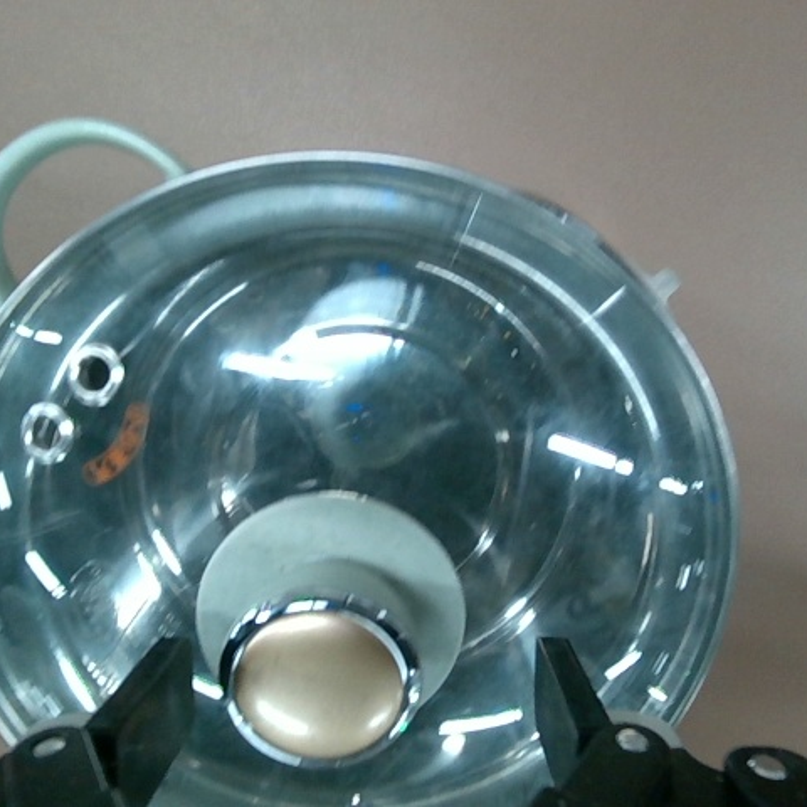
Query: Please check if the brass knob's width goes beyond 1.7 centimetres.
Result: Yes
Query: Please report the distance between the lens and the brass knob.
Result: 14.2 centimetres
